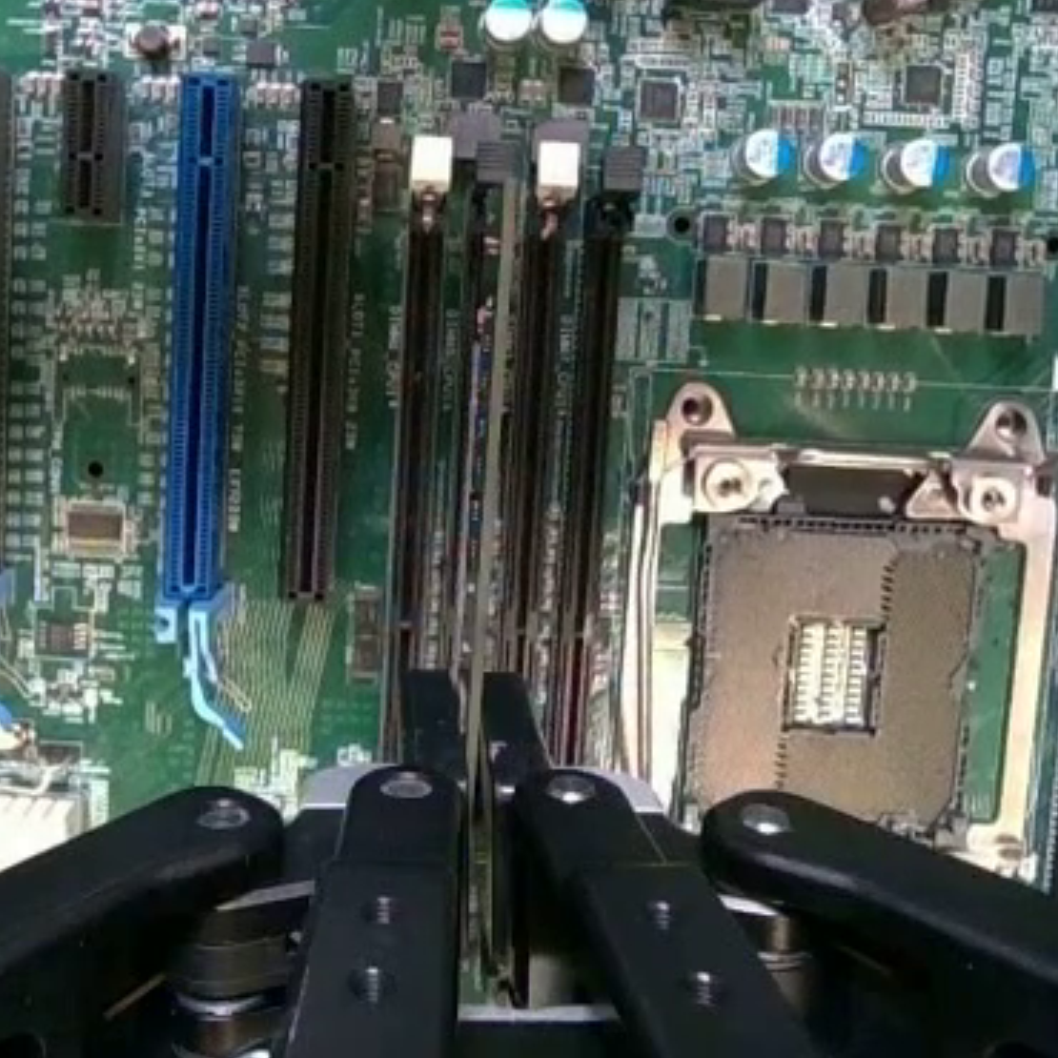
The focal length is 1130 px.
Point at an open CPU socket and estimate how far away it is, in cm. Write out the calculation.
Pixel: (850, 647)
Edges: (630, 605), (1044, 638)
Size in the image = sqrt((1044 - 630)^2 + (638 - 605)^2) = 415 px
Actual size: about 7.6 cm
Distance = focal length * actual size / size in the image = 1130 * 7.6 / 415 = 20.7 cm
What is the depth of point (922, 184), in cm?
19.0
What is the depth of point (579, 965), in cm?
8.8
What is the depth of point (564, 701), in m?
0.203
